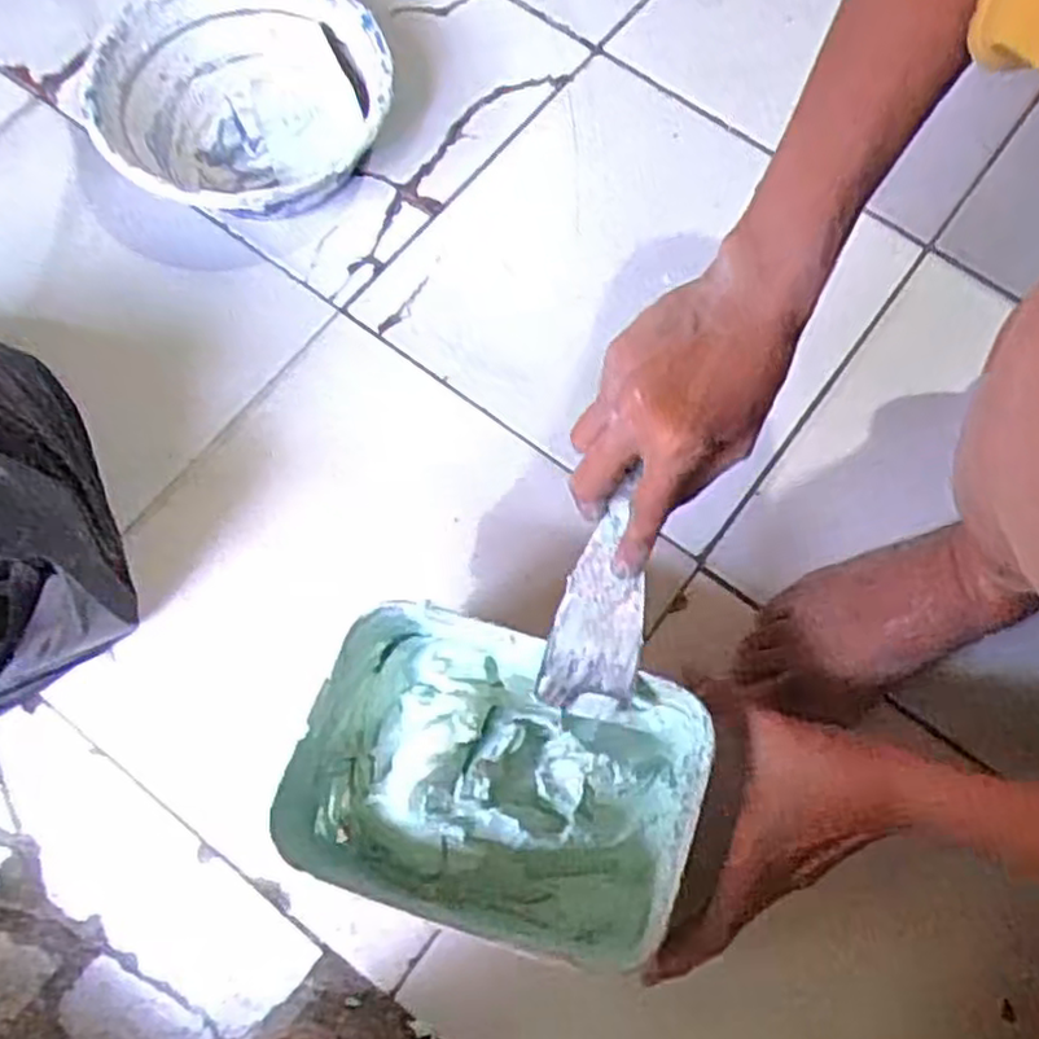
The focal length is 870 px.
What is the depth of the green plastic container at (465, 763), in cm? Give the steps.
Edge pixels: (305, 724), (691, 849)
True span ~ 20.8 cm
Span in pixels = sqrt((691 - 305)**2 + (849 - 724)**2) = 406 px
Depth = focal length * true span / span in pixels = 870 * 20.8 / 406 = 44.6 cm
